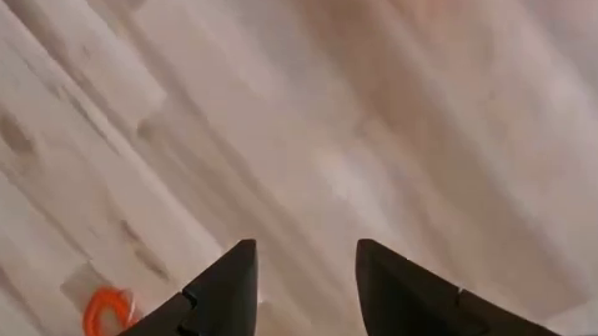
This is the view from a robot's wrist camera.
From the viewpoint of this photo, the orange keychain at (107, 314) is 30.0 centimetres away.
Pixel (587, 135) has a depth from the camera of 22.8 centimetres.
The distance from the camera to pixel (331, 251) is 26.4 centimetres.
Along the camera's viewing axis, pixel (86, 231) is 28.4 centimetres out.
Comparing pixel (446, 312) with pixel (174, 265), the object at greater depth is pixel (174, 265).
